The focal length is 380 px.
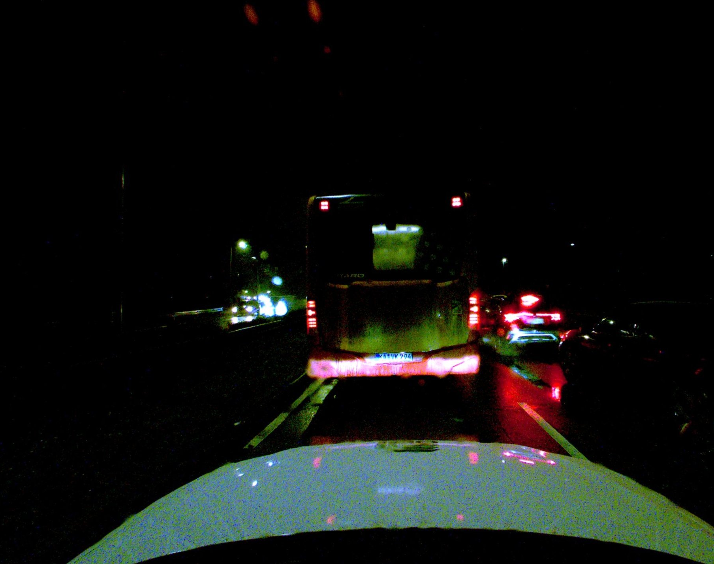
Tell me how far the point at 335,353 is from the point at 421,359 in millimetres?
1232

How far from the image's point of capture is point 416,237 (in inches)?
215

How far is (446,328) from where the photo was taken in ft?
17.6

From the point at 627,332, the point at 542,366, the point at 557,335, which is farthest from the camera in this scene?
the point at 557,335

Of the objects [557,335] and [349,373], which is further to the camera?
[557,335]

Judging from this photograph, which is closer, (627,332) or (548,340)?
(627,332)

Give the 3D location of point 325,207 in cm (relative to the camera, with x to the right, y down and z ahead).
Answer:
(-45, -107, 572)

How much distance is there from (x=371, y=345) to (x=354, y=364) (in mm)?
365

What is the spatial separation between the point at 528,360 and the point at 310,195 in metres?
6.20

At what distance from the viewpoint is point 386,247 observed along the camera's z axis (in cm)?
548

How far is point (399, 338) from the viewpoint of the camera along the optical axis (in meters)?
5.41

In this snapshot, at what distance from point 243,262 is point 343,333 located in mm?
53022

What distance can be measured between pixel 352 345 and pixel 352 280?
3.03 ft

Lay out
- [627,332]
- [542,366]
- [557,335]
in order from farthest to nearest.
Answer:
1. [557,335]
2. [542,366]
3. [627,332]

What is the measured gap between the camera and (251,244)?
68.3 metres

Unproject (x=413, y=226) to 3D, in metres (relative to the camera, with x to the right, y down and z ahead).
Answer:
(0.82, -0.79, 5.48)

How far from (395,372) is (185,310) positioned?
29.9m

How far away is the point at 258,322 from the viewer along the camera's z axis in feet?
36.4

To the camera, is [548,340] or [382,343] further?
[548,340]

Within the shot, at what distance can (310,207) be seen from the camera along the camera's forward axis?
18.6 ft

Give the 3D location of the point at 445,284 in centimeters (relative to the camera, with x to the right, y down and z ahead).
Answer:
(127, 4, 536)

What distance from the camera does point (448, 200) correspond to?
17.8 ft

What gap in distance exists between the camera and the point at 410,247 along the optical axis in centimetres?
546
